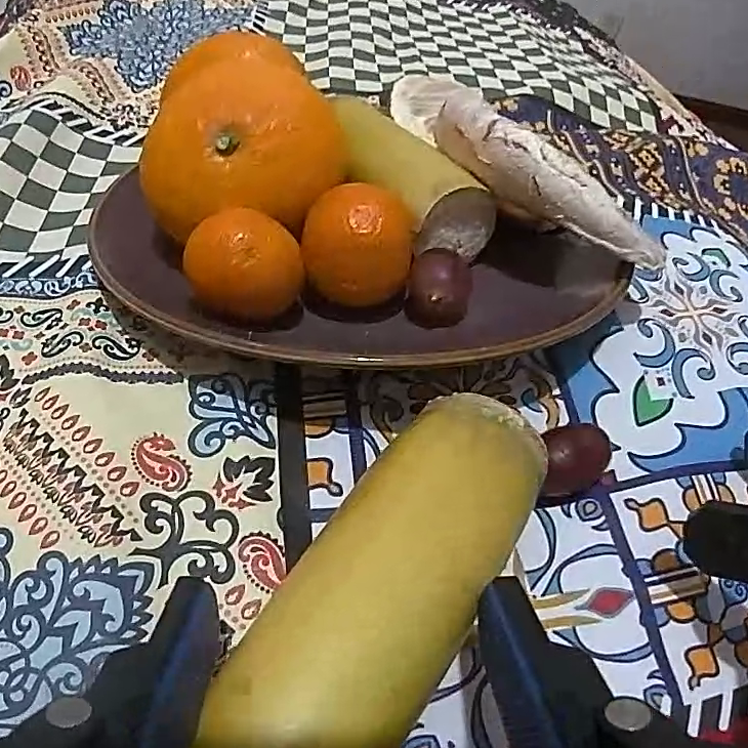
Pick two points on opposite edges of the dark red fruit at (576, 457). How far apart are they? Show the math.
True span ≈ 2.0 cm
Edges: (575, 497), (578, 423)
Span in the image = √((578 − 575)² + (497 − 423)²) = 74 px
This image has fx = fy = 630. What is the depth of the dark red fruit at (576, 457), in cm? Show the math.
Depth = focal length × true span ÷ span in the image = 630 × 2.0 ÷ 74 = 17.0 cm
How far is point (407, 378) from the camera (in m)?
0.185
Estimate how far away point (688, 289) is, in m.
0.218
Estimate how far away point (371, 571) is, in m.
0.116
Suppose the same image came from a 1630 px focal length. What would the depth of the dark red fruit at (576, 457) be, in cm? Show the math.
Depth = focal length × true span ÷ span in the image = 1630 × 2.0 ÷ 74 = 44.1 cm
